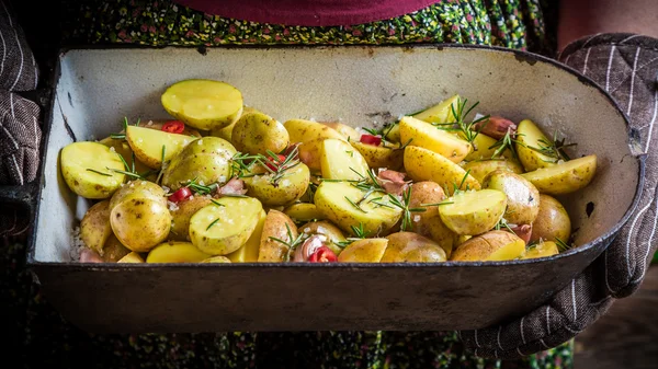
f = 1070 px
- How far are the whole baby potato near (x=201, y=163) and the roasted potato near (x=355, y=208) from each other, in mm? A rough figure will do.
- I'd say 105 mm.
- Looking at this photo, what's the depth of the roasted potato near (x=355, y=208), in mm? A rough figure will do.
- It's about 682 mm away.
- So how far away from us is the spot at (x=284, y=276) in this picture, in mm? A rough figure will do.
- About 618 mm from the camera.
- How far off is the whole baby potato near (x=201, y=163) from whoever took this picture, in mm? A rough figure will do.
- Roughly 698 mm.
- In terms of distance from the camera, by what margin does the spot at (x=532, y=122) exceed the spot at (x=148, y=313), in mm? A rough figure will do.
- Roughly 119 mm.
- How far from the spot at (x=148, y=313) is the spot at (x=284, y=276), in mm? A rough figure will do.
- The distance is about 98 mm.
